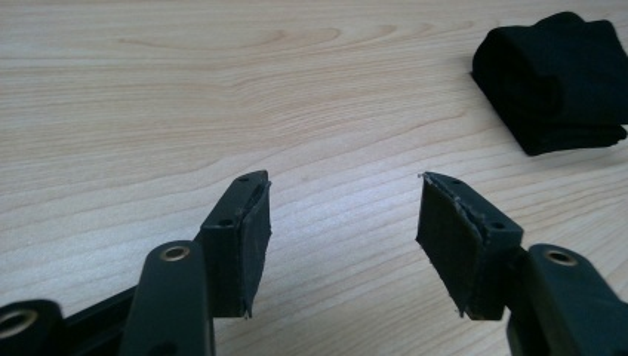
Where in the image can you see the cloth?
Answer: (x=563, y=82)
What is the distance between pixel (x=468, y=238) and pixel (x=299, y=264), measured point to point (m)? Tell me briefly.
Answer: Approximately 0.07 meters.
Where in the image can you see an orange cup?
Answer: This photo doesn't show any orange cup.
